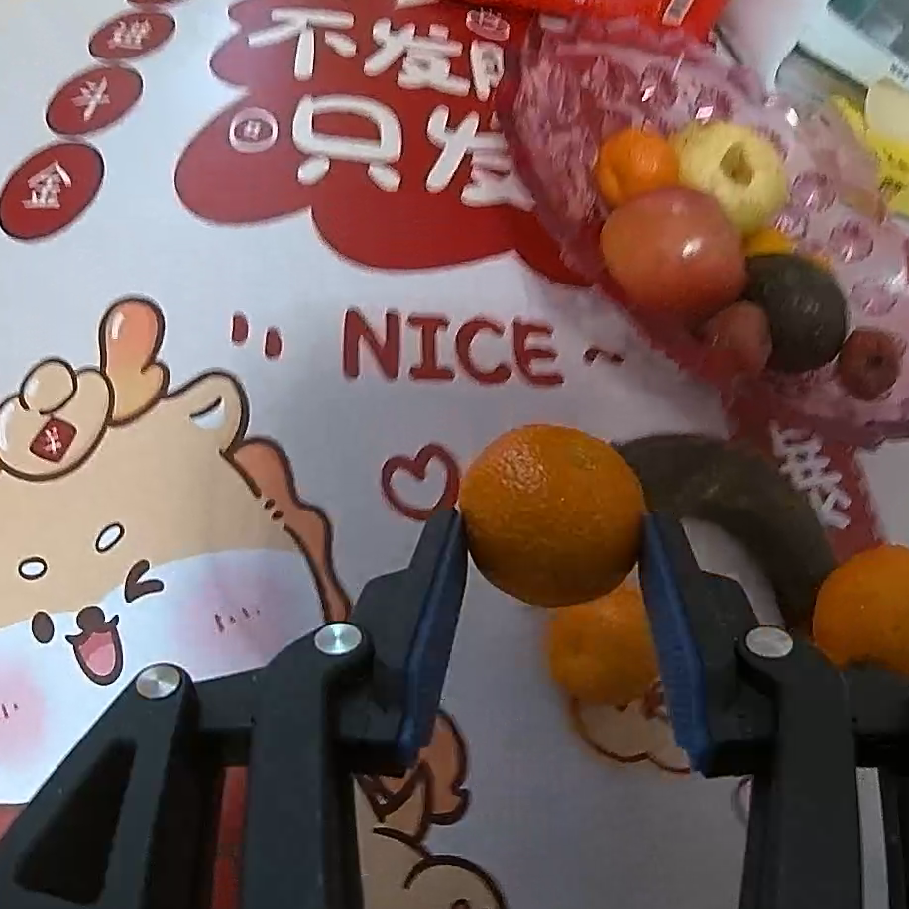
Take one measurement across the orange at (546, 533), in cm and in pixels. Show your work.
Physical size ≈ 3.6 cm
Edges: (535, 605), (563, 428)
Size in pixels = √((563 − 535)² + (605 − 428)²) = 179 px
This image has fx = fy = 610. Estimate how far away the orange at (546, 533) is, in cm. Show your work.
Depth = focal length × physical size / size in pixels = 610 × 3.6 / 179 = 12.3 cm
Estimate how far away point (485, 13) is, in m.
0.396
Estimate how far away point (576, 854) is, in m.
0.161
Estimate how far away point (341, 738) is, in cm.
6.3
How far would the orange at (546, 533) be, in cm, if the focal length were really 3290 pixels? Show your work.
Depth = focal length × physical size / size in pixels = 3290 × 3.6 / 179 = 66.2 cm
